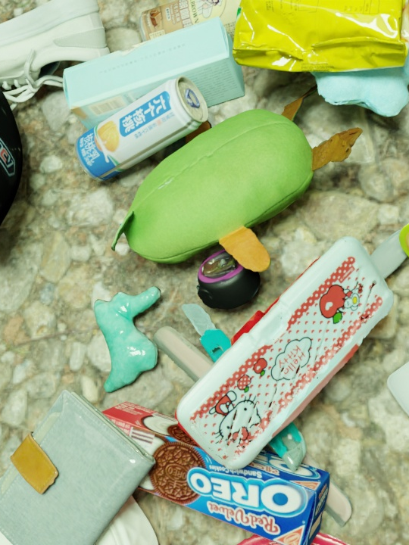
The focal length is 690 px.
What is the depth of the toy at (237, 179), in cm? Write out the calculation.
Opposite edges: (311, 87), (187, 259)
Actual span: about 20.1 cm
Apparent span = sqrt((311 - 187)^2 + (259 - 87)^2) = 212 px
Distance = focal length * actual span / apparent span = 690 * 20.1 / 212 = 65.4 cm
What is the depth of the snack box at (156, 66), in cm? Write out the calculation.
Opposite edges: (68, 107), (232, 52)
Actual span: about 17.8 cm
Apparent span = sqrt((232 - 68)^2 + (107 - 52)^2) = 173 px
Distance = focal length * actual span / apparent span = 690 * 17.8 / 173 = 71.0 cm
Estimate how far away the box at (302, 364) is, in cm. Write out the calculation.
Opposite edges: (396, 233), (201, 448)
Actual span: about 23.2 cm
Apparent span = sqrt((396 - 201)^2 + (448 - 233)^2) = 290 px
Distance = focal length * actual span / apparent span = 690 * 23.2 / 290 = 55.2 cm
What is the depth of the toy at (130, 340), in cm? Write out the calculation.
Opposite edges: (119, 292), (119, 389)
Actual span: about 9.4 cm
Apparent span = 389 - 292 = 97 px
Distance = focal length * actual span / apparent span = 690 * 9.4 / 97 = 66.9 cm
